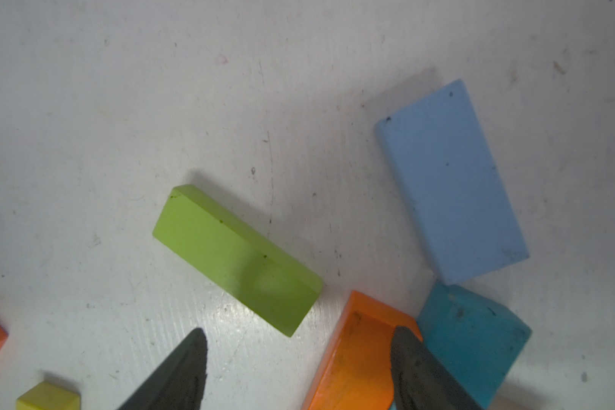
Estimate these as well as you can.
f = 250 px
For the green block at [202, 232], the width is 2.7cm.
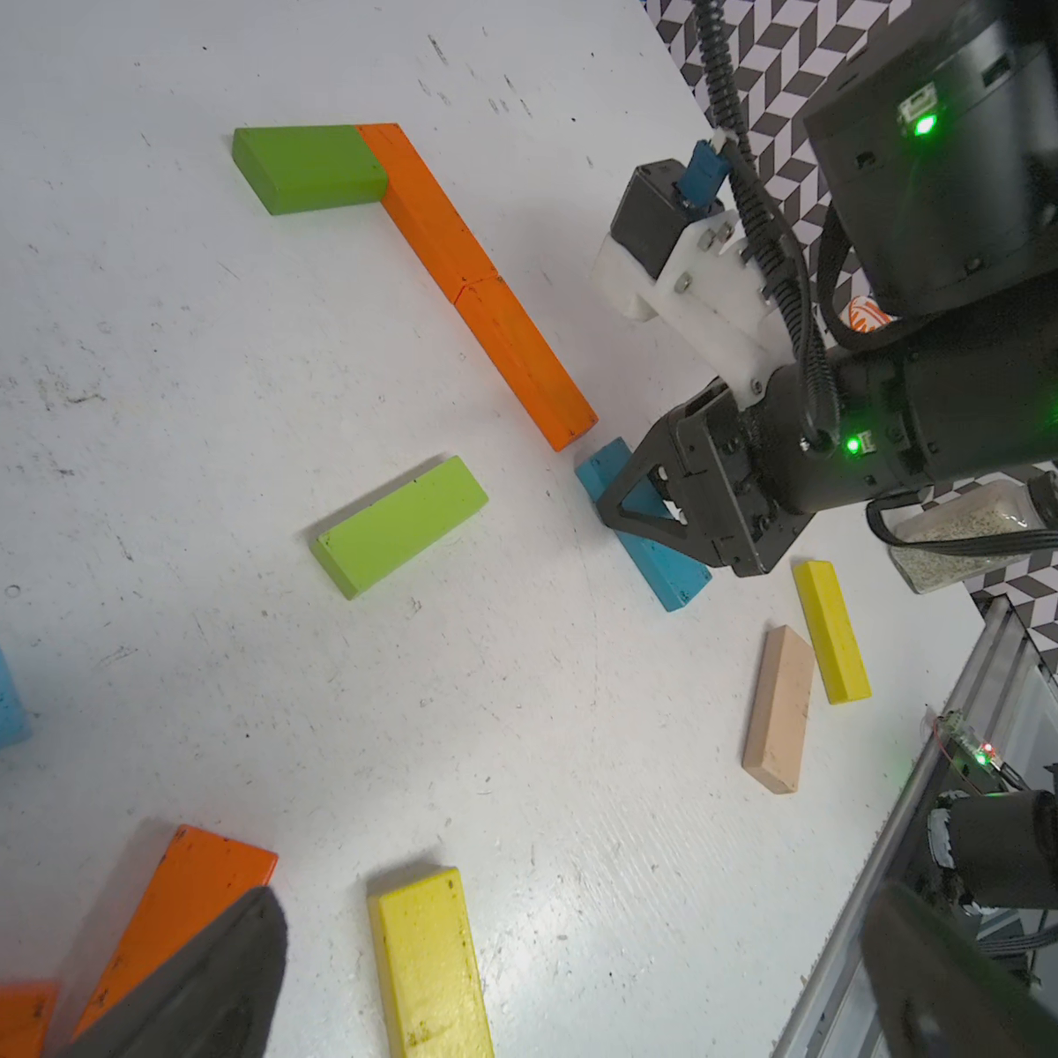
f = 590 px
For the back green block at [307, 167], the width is 3.9cm.
